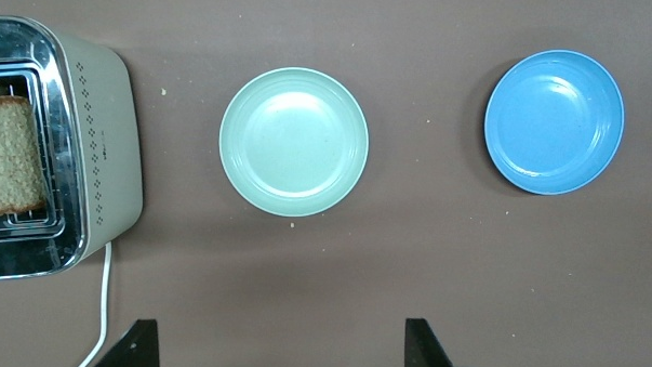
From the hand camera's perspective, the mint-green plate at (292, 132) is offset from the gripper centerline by 75 mm up.
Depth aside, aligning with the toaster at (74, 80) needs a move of 217 mm to the left and 126 mm up.
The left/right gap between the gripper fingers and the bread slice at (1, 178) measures 265 mm to the left.
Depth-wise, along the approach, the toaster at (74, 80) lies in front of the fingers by 248 mm.
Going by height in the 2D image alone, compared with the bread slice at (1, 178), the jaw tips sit lower.
